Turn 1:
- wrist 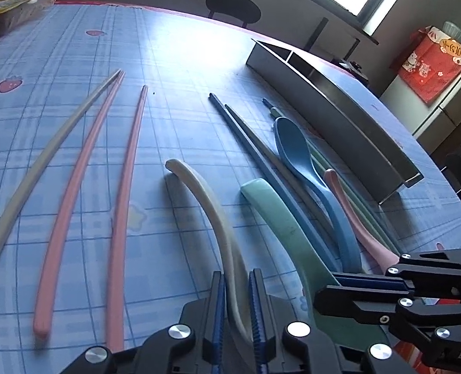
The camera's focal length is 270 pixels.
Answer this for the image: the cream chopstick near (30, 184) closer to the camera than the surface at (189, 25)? yes
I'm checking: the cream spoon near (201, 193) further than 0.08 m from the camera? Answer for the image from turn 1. yes
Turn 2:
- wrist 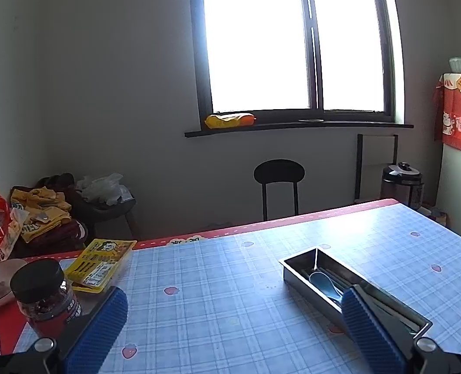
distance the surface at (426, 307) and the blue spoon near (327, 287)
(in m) ~0.197 m
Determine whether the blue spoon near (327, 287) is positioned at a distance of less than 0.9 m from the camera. yes
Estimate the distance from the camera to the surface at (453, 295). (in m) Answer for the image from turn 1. ~0.118 m
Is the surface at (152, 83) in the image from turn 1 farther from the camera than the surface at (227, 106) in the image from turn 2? no
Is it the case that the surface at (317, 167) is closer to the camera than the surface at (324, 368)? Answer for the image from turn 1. no
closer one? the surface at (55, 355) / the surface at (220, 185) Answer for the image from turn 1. the surface at (55, 355)
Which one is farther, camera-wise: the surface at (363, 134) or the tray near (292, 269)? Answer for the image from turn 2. the surface at (363, 134)
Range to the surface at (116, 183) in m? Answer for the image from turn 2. ~1.108 m
